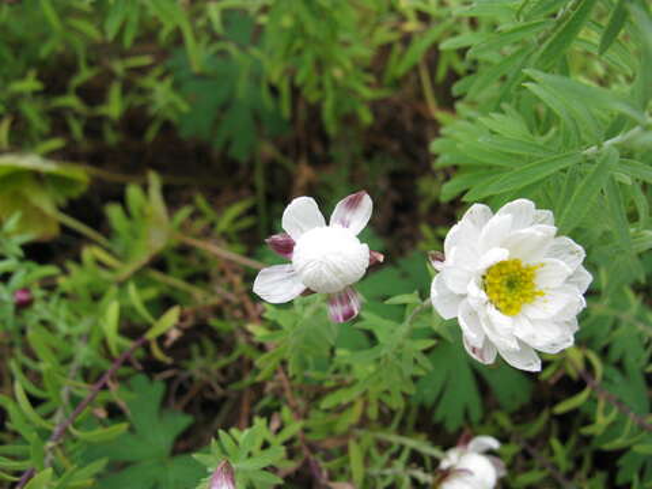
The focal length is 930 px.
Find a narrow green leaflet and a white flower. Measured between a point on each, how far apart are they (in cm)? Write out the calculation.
Narrow green leaflet: at (523, 175), depth ≈ 16.6 cm
White flower: at (511, 284), depth ≈ 17.3 cm
Difference across the image ≈ 2.0 cm
Depth difference = 17.3 - 16.6 = 0.7 cm
Straight-line distance = √(difference across the image² + depth difference²) = √(2.0² + 0.7²) = 2.1 cm
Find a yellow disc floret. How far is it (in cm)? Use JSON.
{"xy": [511, 285], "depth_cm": 17.3}
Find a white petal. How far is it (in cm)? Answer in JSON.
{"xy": [546, 334], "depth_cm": 16.5}
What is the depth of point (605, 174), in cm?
15.9
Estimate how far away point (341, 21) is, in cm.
25.1
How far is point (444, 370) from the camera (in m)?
0.251
